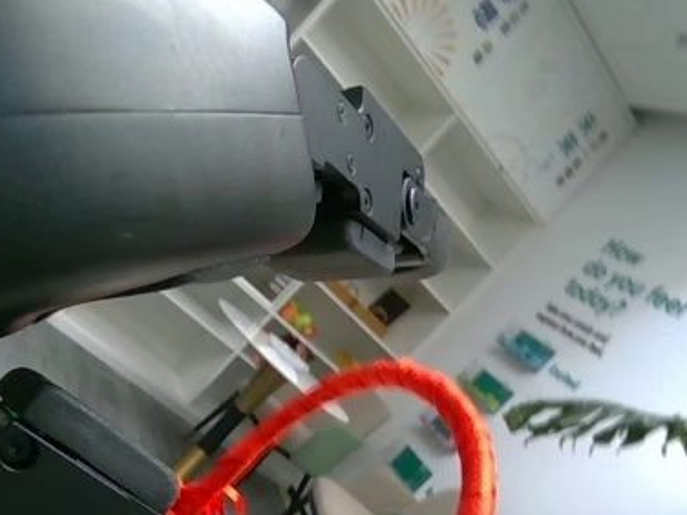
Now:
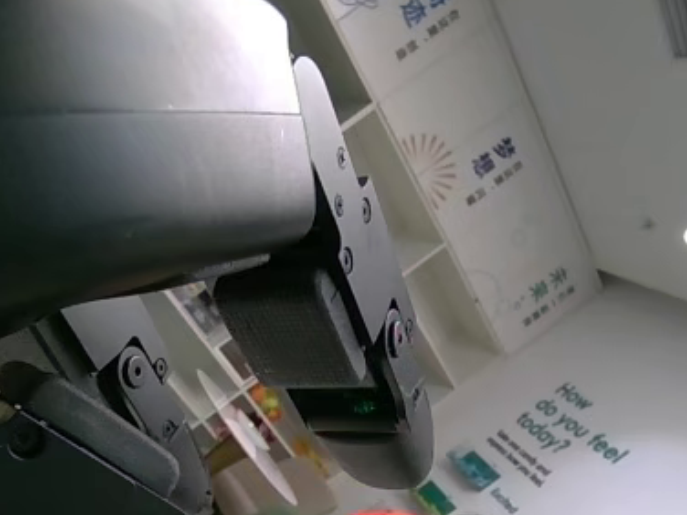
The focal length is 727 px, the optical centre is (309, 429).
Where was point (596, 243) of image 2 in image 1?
[625, 77]
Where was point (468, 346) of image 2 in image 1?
[500, 220]
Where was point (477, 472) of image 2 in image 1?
[531, 352]
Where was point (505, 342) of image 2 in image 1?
[539, 208]
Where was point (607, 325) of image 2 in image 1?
[649, 167]
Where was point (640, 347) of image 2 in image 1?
out of view
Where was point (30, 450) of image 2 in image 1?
on the gripper
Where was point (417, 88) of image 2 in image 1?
out of view
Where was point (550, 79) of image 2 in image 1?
out of view
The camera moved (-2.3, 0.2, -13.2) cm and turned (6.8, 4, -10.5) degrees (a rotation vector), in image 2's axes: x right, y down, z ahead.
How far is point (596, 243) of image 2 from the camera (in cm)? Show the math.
Match in image 1: (625, 77)
Lens distortion: small
Corrected for the turn = (625, 77) rotated by (-6.8, -4, 10.5) degrees = (601, 239)
Parallax in x = 601 - 596 = 5 px, too small to triangulate
Depth: about 386.2 cm
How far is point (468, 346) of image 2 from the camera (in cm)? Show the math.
Match in image 1: (500, 220)
Lens distortion: small
Corrected for the turn = (500, 220) rotated by (-6.8, -4, 10.5) degrees = (469, 345)
Parallax in x = 469 - 468 = 1 px, too small to triangulate
Depth: about 429.6 cm
